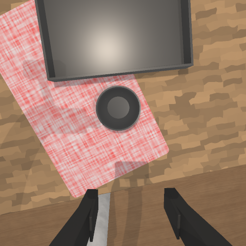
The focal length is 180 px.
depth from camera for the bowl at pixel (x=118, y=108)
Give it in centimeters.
42.1
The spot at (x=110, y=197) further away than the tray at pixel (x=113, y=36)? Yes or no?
Yes
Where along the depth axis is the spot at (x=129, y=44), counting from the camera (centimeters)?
40.3
